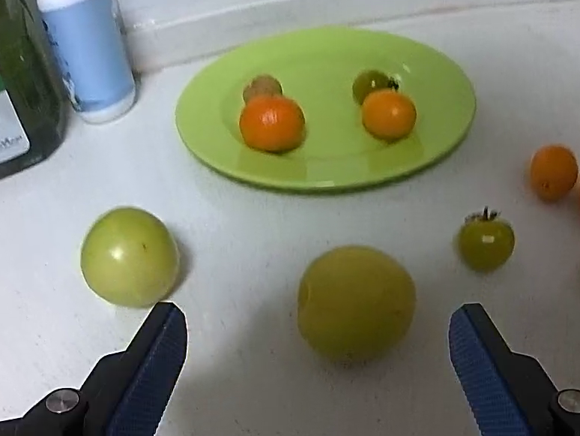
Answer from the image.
> If each object's y is its pixel distance from the top edge of the image, which is nearer zero, the greenish fruit at x=129, y=251 or the orange at x=554, y=163?
the orange
> Is the horizontal gap from the orange at x=554, y=163 to the right edge bigger than half the image width?
no
> If one sentence says the orange at x=554, y=163 is not left of centre and another says the orange at x=554, y=163 is not right of centre, which sentence is correct, the second or the first?
the first
> To push the greenish fruit at x=129, y=251 closer to the big yellow-green fruit at x=354, y=296, which way in the camera image should the gripper shove it, right or left?
right
> Shove the big yellow-green fruit at x=354, y=296 away from the greenish fruit at x=129, y=251: does it go left or right in this picture?
right
